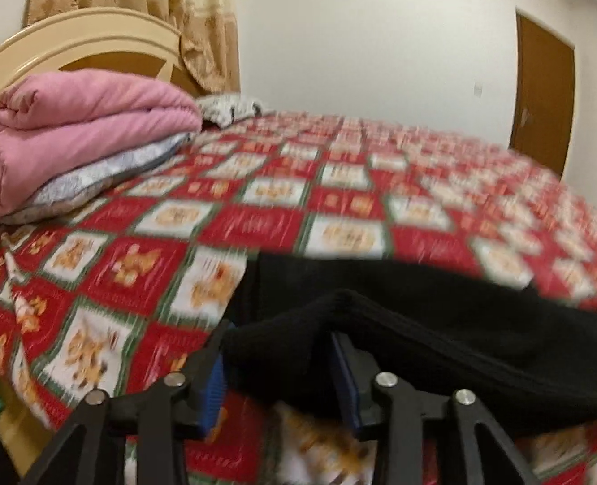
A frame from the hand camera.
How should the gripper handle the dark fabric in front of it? Pinch it firmly and lift slowly so that it doesn't drag the bedspread along.
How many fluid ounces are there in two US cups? Two US cups hold 16 US fluid ounces.
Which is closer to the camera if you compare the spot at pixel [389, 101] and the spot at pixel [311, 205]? spot at pixel [311, 205]
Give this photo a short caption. Gripper handling a garment on a bed
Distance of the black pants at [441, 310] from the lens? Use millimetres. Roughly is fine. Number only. 179
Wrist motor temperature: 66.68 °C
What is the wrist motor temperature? 66.68 °C
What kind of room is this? A bedroom
